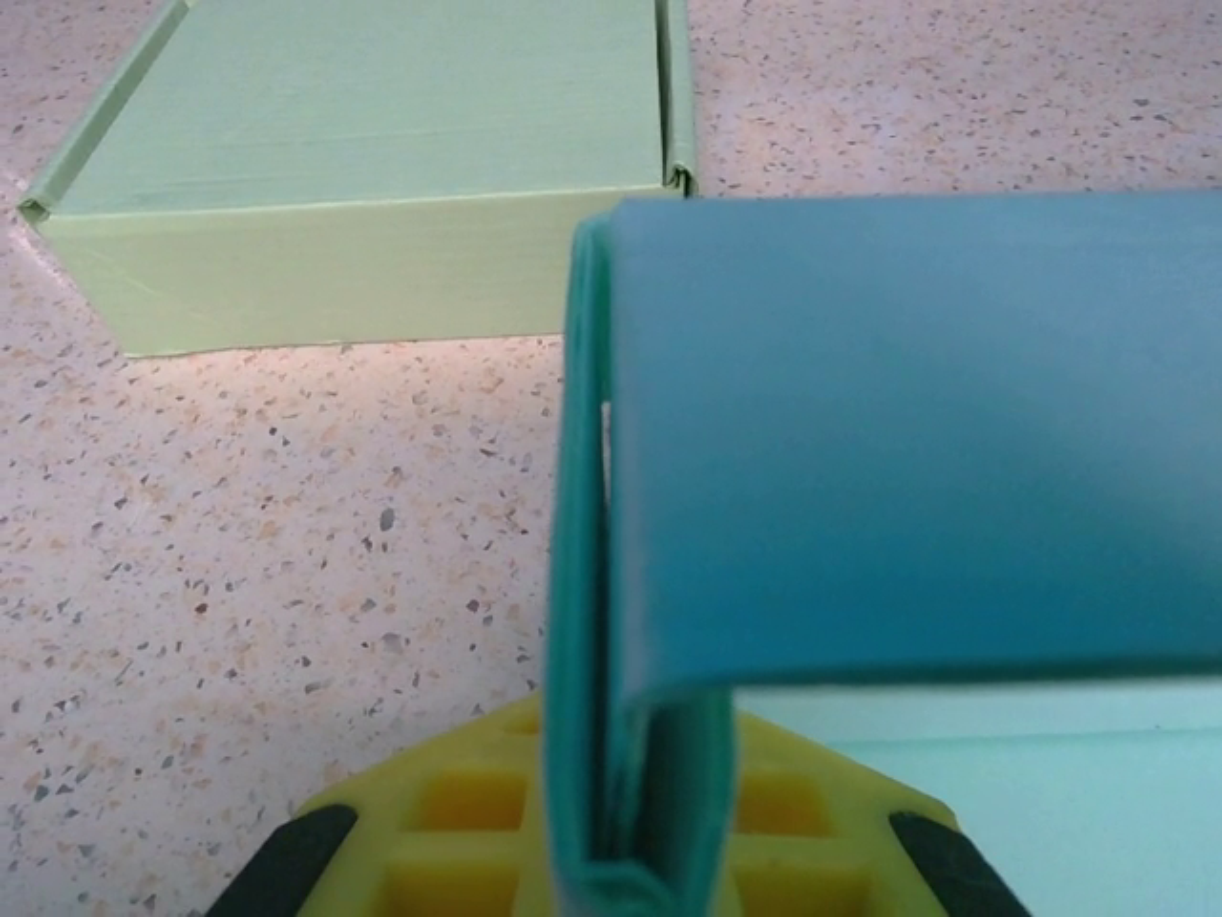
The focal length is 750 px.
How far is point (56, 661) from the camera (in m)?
0.15
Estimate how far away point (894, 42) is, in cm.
25.8
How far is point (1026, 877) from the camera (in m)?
0.12
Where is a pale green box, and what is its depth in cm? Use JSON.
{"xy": [294, 170], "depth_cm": 17.0}
